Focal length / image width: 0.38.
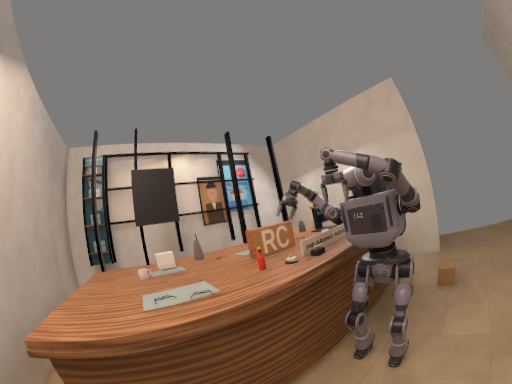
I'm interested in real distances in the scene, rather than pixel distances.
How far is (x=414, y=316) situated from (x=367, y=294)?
88.0 cm

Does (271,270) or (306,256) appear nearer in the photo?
(271,270)

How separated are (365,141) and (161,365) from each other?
387.6 cm

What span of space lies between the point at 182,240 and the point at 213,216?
0.807m

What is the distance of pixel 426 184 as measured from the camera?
2202 millimetres

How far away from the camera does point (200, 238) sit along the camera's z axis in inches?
143.38

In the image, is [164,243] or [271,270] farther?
[164,243]

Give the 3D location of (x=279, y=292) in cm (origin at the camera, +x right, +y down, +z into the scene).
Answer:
(12.4, 53.1, 92.3)

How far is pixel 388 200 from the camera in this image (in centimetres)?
79.6

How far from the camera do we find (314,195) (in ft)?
4.532

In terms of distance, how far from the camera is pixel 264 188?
4797 mm

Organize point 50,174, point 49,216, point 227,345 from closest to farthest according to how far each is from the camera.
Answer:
1. point 227,345
2. point 49,216
3. point 50,174

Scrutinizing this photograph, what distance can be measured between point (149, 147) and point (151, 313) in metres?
3.479

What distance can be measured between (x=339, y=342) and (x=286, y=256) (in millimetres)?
950

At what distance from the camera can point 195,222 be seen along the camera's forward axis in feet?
12.005

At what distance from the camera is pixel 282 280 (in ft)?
3.335

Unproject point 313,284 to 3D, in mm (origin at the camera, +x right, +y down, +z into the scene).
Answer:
(379, 610, 1138)

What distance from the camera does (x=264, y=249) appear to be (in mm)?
1775

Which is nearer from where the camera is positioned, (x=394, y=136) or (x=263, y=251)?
(x=263, y=251)

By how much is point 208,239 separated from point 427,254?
13.304 feet

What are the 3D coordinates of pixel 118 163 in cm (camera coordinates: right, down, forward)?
(-260.8, -54.1, 299.9)

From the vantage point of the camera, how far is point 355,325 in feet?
2.959

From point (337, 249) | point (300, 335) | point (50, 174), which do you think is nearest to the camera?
point (300, 335)
